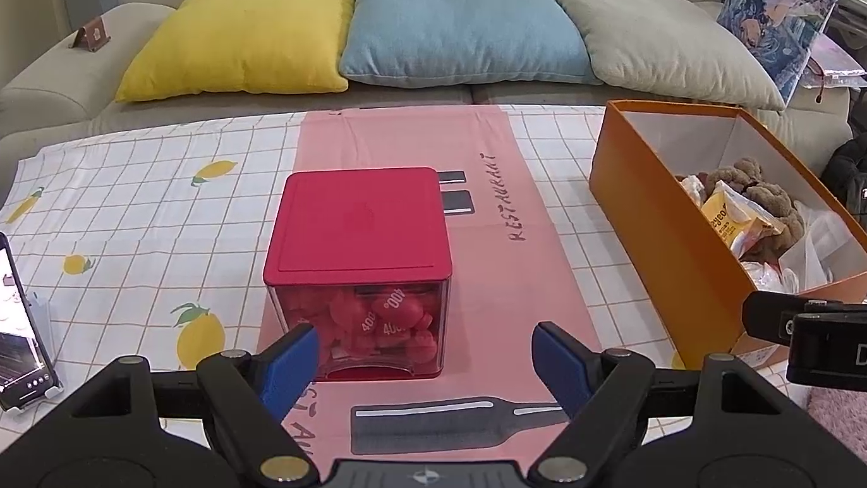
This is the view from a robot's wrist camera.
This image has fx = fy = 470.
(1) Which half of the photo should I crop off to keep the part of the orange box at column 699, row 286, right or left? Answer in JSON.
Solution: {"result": "left"}
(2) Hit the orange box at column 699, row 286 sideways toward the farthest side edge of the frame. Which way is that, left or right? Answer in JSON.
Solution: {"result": "left"}
